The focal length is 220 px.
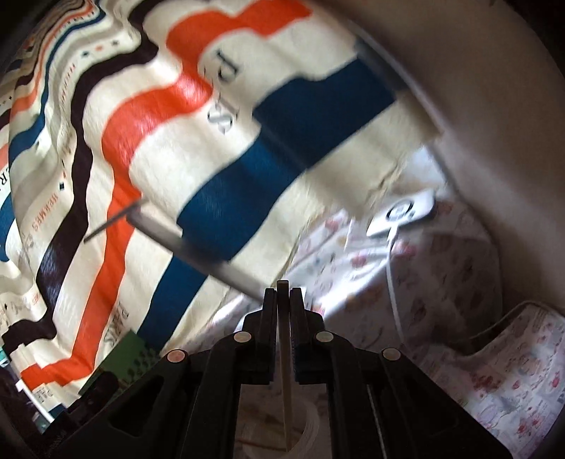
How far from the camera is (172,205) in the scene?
18.1 cm

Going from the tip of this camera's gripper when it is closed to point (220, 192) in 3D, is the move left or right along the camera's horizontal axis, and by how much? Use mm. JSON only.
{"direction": "left", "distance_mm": 57}

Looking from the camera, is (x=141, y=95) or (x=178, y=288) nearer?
(x=141, y=95)

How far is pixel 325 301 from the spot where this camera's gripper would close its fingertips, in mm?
129

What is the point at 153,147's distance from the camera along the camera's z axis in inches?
6.46

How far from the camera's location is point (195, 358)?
7.0cm

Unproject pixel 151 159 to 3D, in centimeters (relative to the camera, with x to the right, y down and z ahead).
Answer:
(-12.3, -7.4, 16.6)

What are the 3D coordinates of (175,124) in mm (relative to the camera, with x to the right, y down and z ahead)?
(-108, -114, 178)

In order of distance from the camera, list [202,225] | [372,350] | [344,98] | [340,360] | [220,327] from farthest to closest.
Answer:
[220,327]
[372,350]
[202,225]
[344,98]
[340,360]

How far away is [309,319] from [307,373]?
29 millimetres

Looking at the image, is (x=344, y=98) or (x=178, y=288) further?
(x=178, y=288)

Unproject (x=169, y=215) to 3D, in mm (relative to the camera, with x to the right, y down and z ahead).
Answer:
(-110, -22, 191)

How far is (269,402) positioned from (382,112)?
13.70 inches

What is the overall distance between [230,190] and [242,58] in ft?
0.391

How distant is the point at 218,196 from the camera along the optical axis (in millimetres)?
184

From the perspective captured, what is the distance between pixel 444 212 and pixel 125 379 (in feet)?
1.637

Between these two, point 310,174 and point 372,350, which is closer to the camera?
point 310,174

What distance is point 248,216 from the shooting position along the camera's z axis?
195mm

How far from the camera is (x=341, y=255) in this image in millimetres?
291

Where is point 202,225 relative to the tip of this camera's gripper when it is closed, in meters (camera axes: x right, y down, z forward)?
(-0.073, -0.048, 0.056)

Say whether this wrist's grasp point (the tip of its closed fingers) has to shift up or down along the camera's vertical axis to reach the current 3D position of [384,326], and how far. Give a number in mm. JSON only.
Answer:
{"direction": "down", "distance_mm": 69}

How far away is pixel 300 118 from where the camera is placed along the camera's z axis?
0.138m

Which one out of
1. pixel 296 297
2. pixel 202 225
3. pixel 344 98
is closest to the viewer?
pixel 296 297

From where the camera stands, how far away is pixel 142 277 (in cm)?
30.8

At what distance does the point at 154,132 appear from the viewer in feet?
0.539

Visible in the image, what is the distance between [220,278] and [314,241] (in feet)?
0.554
